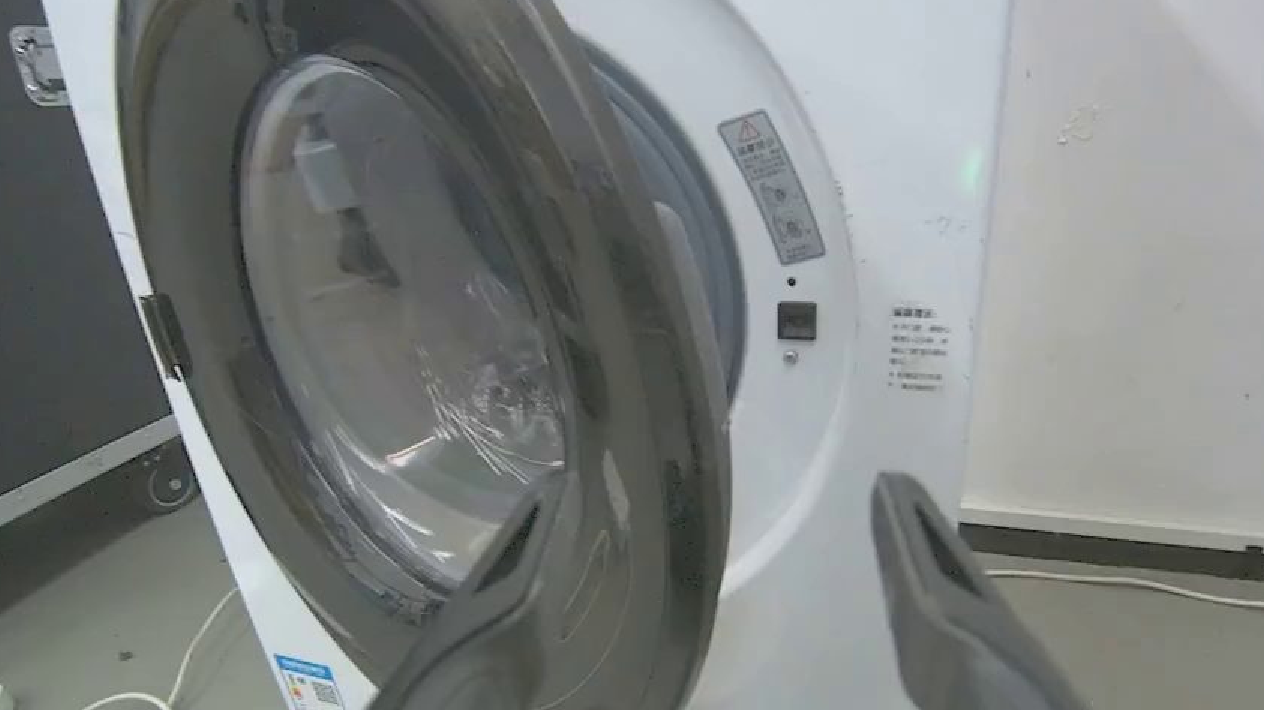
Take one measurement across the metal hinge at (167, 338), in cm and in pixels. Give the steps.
Physical size ≈ 6.2 cm
Endpoints: (152, 294), (181, 379)
Size in the image = √((181 − 152)² + (379 − 294)²) = 90 px
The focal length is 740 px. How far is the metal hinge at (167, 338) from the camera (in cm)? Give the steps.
Distance = focal length × physical size ÷ size in the image = 740 × 6.2 ÷ 90 = 51.0 cm
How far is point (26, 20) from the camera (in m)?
0.941
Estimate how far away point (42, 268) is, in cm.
100.8
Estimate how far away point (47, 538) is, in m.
1.239
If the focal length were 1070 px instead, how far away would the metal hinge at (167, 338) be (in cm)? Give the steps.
Distance = focal length × physical size ÷ size in the image = 1070 × 6.2 ÷ 90 = 73.7 cm
